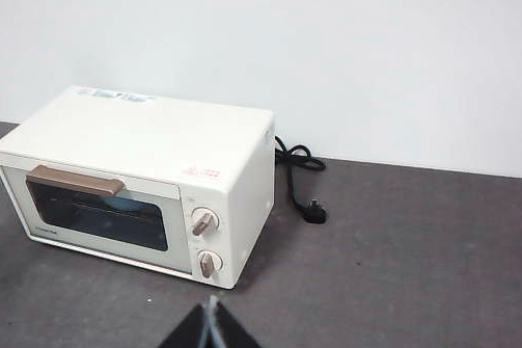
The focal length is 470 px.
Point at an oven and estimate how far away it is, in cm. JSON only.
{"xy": [140, 182], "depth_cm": 59.0}
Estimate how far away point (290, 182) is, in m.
0.88
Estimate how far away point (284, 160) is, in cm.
93.5
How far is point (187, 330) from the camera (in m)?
0.11
